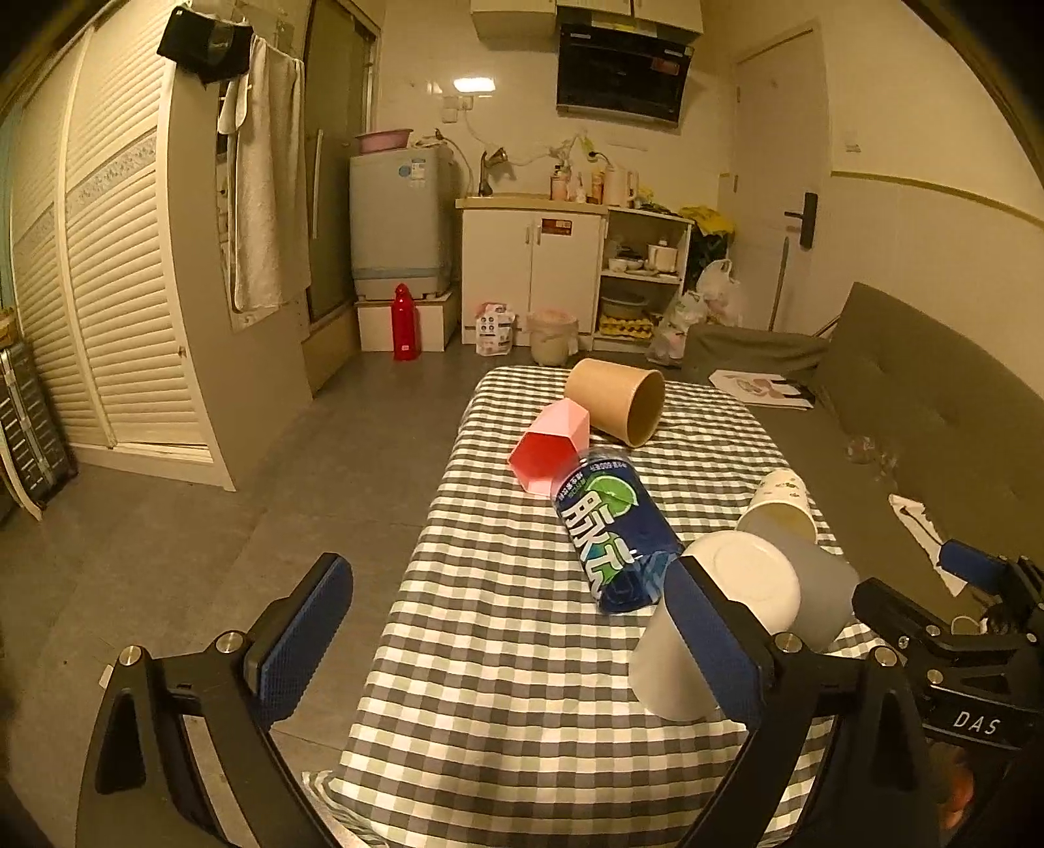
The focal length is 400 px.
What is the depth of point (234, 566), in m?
0.828
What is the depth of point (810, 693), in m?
0.047
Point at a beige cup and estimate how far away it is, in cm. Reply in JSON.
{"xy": [621, 398], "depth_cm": 38.7}
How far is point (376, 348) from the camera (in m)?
2.050
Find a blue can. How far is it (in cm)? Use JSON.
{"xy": [625, 543], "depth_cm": 22.5}
